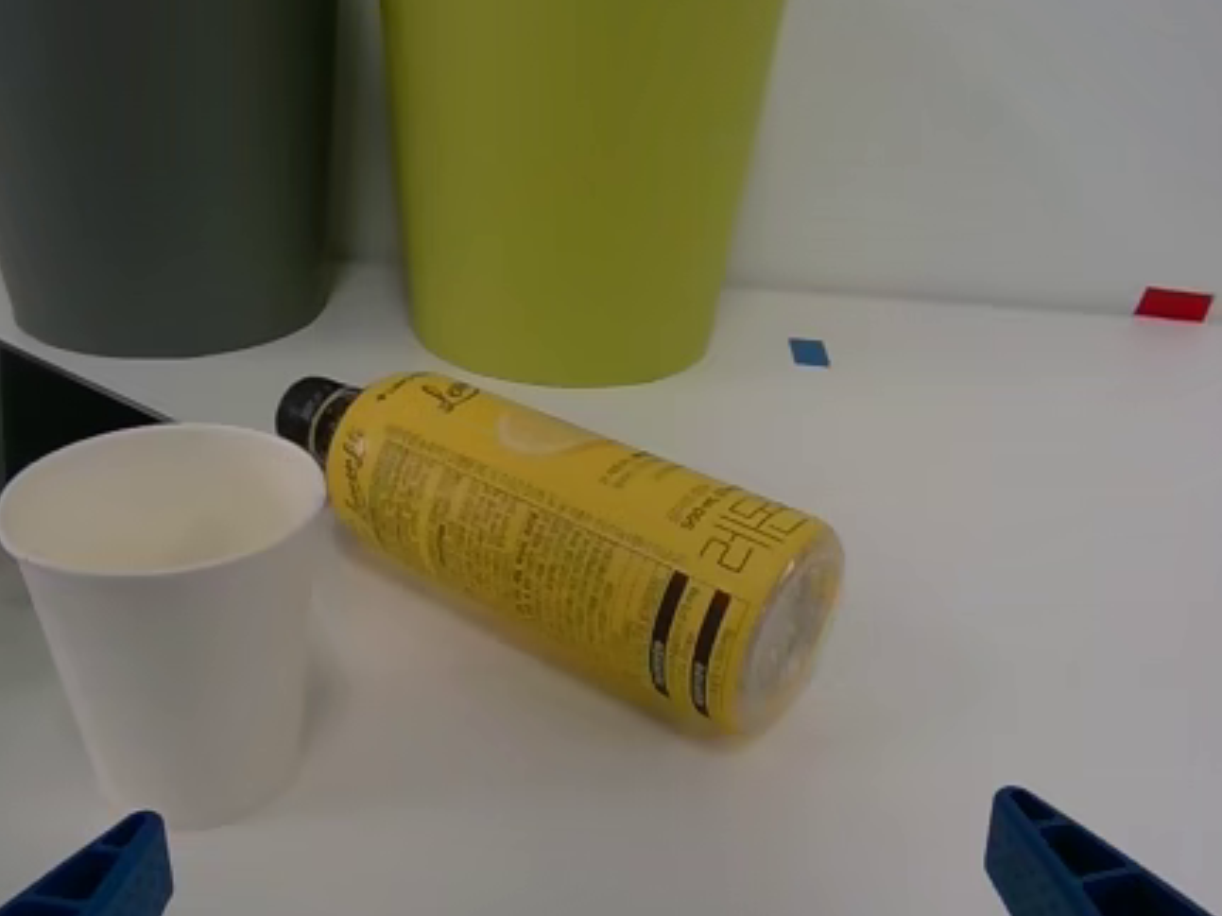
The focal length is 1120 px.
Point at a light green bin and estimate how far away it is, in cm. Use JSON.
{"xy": [579, 100], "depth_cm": 45.7}
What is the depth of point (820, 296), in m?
0.682
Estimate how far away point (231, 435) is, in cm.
28.4
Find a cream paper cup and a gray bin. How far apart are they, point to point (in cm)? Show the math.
Cream paper cup: pixel (171, 608), depth ≈ 23.1 cm
Gray bin: pixel (131, 69), depth ≈ 45.8 cm
Gap in the image plane ≈ 22.7 cm
Depth gap = 45.8 - 23.1 = 22.7 cm
Total distance = √(gap in the image plane² + depth gap²) = √(22.7² + 22.7²) = 32.1 cm
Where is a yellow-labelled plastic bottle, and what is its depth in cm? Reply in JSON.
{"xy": [571, 548], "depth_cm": 31.4}
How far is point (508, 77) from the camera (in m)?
0.456
